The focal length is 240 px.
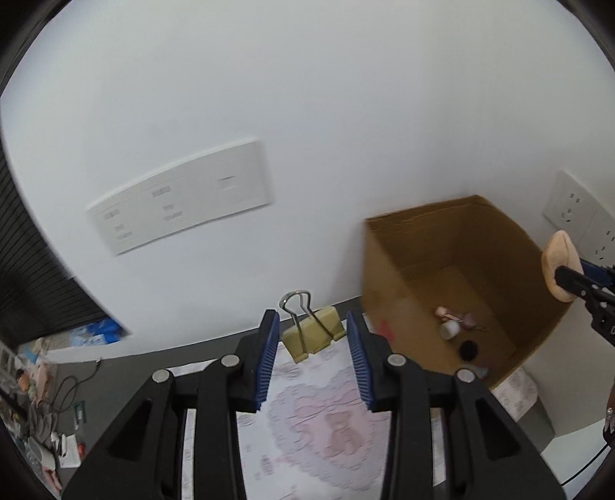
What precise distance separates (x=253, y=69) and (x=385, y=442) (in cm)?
54.2

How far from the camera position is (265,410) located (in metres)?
0.343

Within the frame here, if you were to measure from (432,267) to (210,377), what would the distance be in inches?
19.13

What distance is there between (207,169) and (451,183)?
0.371 m

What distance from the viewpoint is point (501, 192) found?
1.189 feet

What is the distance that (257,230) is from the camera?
0.335 meters

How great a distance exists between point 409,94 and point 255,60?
0.617ft

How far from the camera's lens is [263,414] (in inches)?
13.30

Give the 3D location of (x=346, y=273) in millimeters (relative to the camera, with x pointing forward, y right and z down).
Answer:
(440, 67, 37)

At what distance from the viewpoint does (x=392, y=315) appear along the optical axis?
0.326 m

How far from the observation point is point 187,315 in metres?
0.442

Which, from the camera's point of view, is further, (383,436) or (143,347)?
(143,347)

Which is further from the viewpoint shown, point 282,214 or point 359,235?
point 359,235

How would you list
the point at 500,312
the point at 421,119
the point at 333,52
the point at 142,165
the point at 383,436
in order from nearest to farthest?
the point at 333,52
the point at 142,165
the point at 421,119
the point at 383,436
the point at 500,312

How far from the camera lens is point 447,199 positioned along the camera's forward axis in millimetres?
357

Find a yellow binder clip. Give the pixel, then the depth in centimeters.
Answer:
(312, 334), 12.9 centimeters

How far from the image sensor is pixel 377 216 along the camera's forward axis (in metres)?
0.355

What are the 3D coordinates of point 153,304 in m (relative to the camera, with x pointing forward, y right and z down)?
(0.399, -0.323, 0.103)
